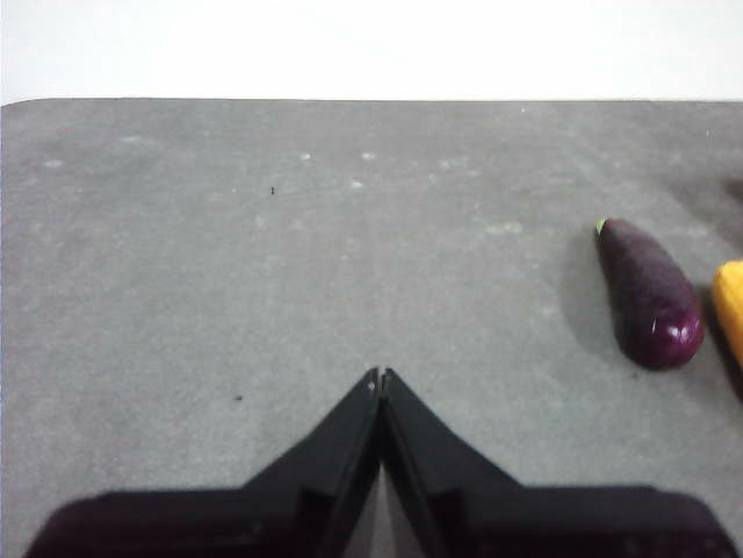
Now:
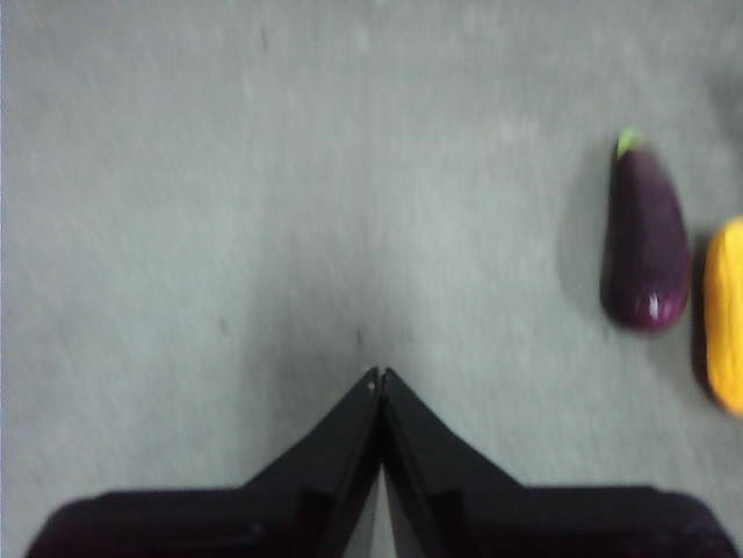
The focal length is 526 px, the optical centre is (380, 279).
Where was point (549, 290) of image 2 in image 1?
[565, 342]
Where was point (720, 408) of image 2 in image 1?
out of view
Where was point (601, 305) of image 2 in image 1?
[623, 352]
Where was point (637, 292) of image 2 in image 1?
[650, 319]
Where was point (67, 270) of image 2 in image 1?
[85, 364]
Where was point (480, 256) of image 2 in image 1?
[489, 321]
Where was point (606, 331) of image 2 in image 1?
[635, 374]
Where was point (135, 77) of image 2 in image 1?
[159, 222]
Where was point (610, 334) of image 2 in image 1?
[640, 376]
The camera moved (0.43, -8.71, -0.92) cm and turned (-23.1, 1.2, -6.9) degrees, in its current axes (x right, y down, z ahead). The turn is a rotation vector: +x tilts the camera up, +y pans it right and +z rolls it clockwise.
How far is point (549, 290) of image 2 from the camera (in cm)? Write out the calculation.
Same point in image 1: (565, 342)
Lens distortion: small
Without the rotation = (565, 342) rotated by (23.1, -1.2, 6.9) degrees = (561, 149)
Parallax in y = 149 - 290 = -141 px
Pixels from centre = 149 - 279 = -130 px
Depth = (focal length * move down - pixels from centre * move ahead) / parallax = (526 * (-8.71) - (-130) * (-0.92)) / (-141) = (-4581.46 - 119.6) / (-141) = -4701.06 / (-141) = 33.3 cm
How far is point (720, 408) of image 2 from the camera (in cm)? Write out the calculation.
Same point in image 1: out of view, so can't triangulate
Depth by eye: about 30.5 cm
